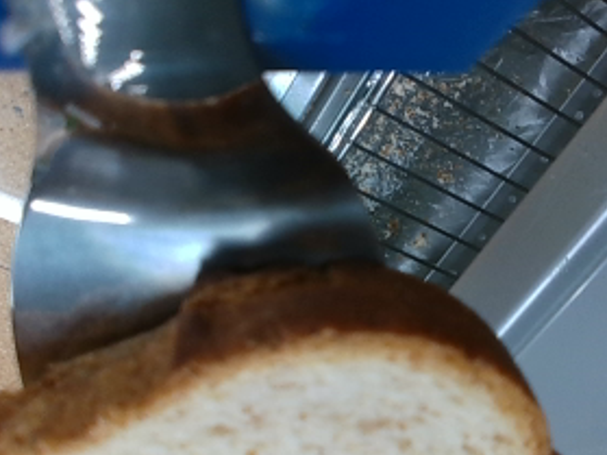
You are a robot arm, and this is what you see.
How far is the spot at (581,231) located from the spot at (355,138), in inches?
Answer: ~6.9 inches
Would the spot at (579,210) be more than 10 inches from the camera in this shot? (yes/no)
Answer: no
Which sits closer to the camera, the spot at (1,299) or the spot at (355,138), in this frame?
Answer: Looks like the spot at (355,138).
Is the spot at (581,231) more in the foreground than the spot at (490,112)? (yes/no)
Answer: yes
How far back from the lens is the spot at (310,118), in inches?
Answer: Its depth is about 13.1 inches.
How far away from the viewer does the spot at (603,35) sit, in inches?
Answer: The spot at (603,35) sits about 13.1 inches away.
